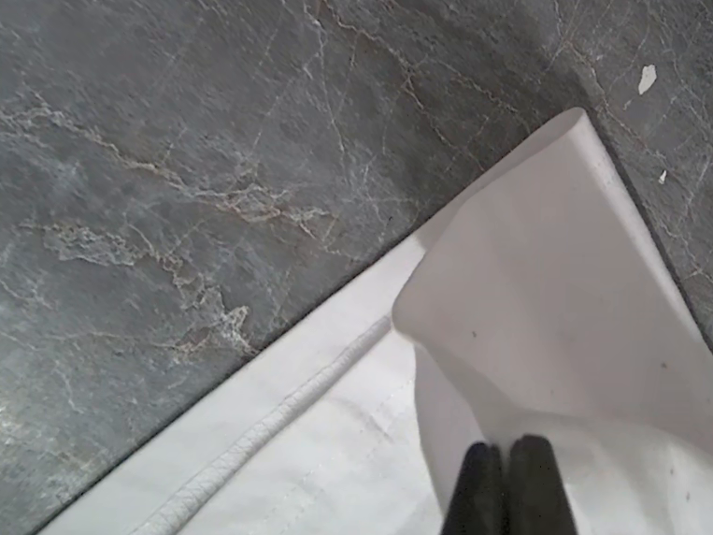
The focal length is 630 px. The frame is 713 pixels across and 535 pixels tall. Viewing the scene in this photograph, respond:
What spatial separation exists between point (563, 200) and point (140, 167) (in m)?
0.12

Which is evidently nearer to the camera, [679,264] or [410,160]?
[410,160]

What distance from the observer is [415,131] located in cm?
18.7

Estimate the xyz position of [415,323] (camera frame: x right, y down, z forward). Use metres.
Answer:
(0.019, 0.015, 0.199)

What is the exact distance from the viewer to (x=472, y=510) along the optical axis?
85 mm

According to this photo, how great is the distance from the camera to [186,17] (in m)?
0.17

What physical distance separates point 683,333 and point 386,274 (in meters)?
0.11

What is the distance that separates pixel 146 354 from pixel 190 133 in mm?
55

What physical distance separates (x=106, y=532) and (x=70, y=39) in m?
0.12

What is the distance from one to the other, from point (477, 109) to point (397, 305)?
6.1 centimetres

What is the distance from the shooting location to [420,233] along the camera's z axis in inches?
7.66

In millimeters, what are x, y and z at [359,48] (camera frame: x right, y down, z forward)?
(1, -59, 179)

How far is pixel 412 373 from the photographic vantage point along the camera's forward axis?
0.20 meters

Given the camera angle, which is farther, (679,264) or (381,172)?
(679,264)

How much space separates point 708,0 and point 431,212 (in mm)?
125

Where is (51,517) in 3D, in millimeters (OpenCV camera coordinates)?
(-72, 56, 196)

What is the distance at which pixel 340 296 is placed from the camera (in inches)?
7.67

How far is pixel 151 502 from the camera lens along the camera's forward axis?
19.9cm

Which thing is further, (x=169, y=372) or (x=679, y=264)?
(x=679, y=264)

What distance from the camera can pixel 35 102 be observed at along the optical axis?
17.0 cm

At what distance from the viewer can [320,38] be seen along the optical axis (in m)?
0.18
